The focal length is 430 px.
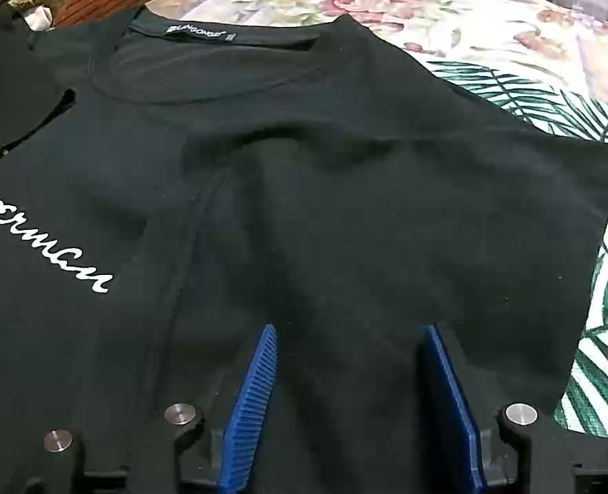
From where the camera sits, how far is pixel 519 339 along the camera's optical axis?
0.119m

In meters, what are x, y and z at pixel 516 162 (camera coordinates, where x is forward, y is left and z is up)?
(0.156, -0.081, 0.033)

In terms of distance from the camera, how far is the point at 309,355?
0.388ft

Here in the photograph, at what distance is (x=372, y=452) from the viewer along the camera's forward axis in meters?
0.100

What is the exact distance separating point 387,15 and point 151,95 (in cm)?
80.3

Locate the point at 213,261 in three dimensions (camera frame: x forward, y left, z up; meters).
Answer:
(0.144, 0.030, -0.005)

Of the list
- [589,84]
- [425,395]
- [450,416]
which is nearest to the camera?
[450,416]

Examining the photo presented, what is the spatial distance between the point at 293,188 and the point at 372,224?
3.1cm

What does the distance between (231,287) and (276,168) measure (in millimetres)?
50

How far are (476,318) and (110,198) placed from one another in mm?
143

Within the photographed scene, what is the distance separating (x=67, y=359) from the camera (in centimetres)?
12.4

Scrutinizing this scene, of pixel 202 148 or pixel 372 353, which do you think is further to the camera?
pixel 202 148

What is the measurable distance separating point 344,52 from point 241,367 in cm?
17.4

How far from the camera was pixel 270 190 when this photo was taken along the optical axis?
155mm

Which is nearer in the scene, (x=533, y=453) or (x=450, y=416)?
(x=533, y=453)

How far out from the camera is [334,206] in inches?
5.93

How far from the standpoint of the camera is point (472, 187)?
152 millimetres

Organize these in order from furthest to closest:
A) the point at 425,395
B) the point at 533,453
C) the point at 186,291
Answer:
the point at 186,291 > the point at 425,395 > the point at 533,453

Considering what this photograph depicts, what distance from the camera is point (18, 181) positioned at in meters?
0.180

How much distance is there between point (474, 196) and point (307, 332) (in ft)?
0.254

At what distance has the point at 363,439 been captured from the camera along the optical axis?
0.335 feet

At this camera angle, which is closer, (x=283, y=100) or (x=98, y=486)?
(x=98, y=486)

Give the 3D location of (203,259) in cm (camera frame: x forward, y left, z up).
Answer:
(14.5, 3.3, -0.4)
